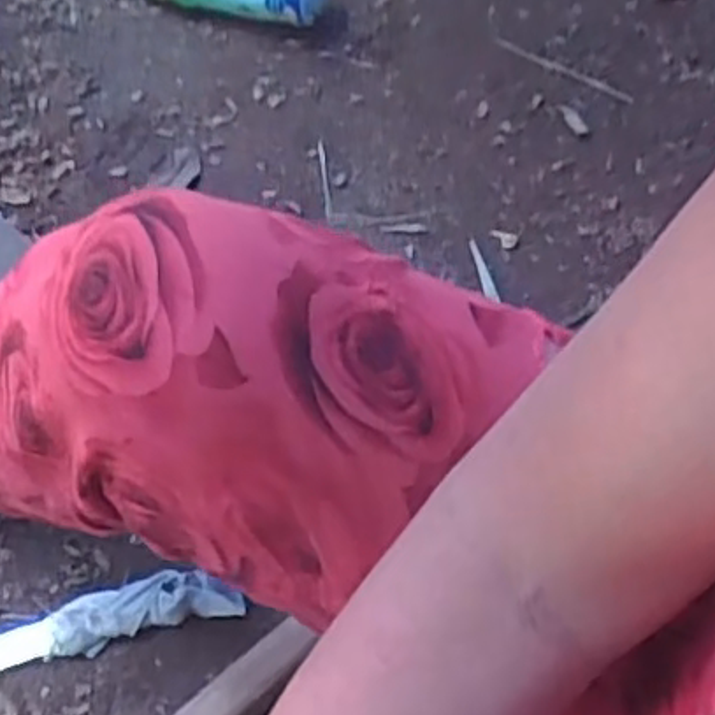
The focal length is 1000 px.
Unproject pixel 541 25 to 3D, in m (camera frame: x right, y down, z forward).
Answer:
(0.172, -0.311, 0.941)

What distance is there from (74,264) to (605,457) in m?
0.178

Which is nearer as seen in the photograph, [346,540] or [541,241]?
[346,540]

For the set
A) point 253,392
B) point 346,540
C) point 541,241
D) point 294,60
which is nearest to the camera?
point 253,392

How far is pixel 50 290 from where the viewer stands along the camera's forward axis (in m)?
0.331

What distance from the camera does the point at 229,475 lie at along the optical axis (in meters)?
0.328

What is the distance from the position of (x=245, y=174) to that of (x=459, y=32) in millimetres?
251

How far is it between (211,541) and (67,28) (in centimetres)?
71.5

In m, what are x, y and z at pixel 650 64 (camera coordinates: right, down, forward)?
(0.266, -0.267, 0.925)

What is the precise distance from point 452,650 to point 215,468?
94 mm

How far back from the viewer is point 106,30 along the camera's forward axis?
924mm

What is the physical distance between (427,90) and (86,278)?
602 millimetres

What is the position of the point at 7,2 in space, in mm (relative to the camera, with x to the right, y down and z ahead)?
(-338, -343, 933)

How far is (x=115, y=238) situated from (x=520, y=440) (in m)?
0.143

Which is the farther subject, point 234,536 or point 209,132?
point 209,132

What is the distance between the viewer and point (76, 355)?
31.7cm

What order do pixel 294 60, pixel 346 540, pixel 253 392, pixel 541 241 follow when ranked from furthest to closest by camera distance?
pixel 294 60 → pixel 541 241 → pixel 346 540 → pixel 253 392

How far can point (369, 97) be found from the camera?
0.883 metres

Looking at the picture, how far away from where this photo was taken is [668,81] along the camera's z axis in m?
0.914

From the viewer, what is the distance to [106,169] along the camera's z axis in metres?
0.826

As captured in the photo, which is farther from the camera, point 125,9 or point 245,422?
point 125,9

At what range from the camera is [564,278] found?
0.790 metres

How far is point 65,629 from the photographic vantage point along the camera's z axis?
1.999 feet
